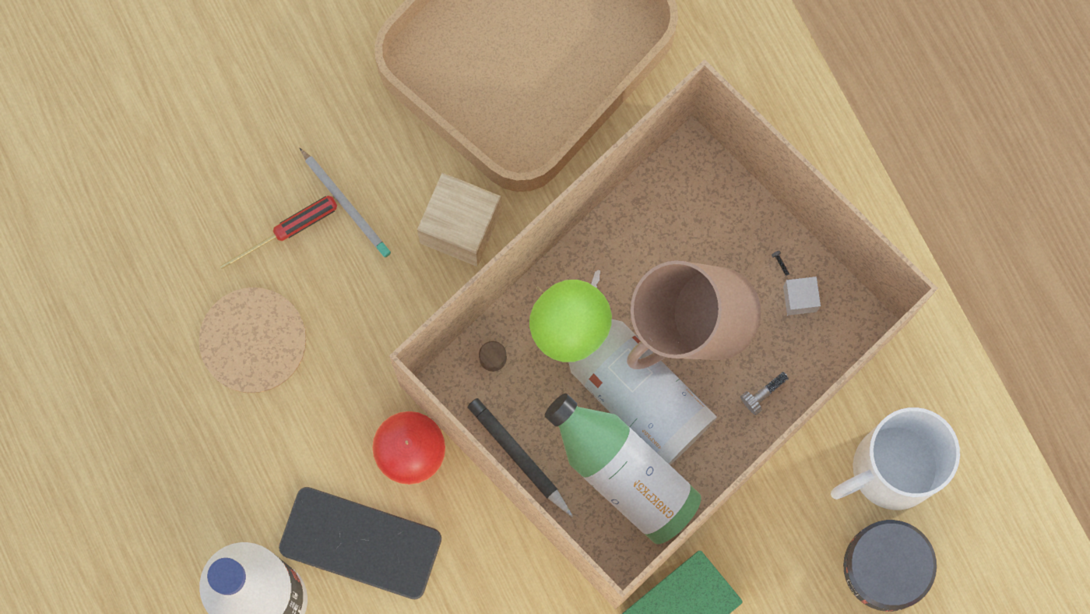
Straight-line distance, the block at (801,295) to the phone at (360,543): 0.49 metres.
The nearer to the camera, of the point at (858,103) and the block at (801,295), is the block at (801,295).
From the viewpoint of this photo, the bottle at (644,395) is 2.11 metres away.
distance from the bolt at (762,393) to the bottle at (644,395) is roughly 0.13 metres
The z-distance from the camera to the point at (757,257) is 2.21 metres.
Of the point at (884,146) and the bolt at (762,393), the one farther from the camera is the point at (884,146).
